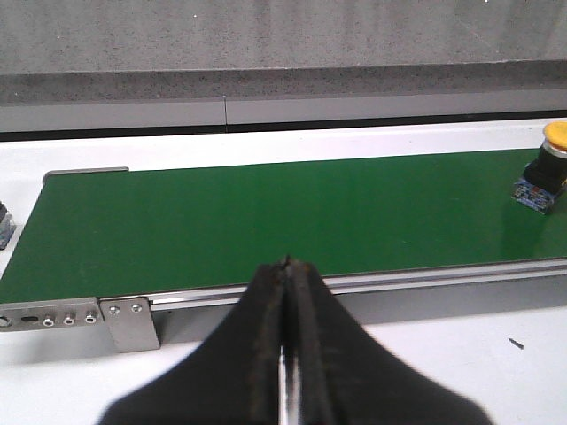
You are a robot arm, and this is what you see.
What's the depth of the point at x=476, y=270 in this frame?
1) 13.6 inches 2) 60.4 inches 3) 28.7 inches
1)
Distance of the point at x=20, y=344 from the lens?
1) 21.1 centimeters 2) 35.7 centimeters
2)
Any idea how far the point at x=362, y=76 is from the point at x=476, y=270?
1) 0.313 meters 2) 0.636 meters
1)
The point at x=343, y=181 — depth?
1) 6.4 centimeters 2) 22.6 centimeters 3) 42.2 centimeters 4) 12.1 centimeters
3)
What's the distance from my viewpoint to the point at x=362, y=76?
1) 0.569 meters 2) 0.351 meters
1)
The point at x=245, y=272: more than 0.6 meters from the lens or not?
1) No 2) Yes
1)
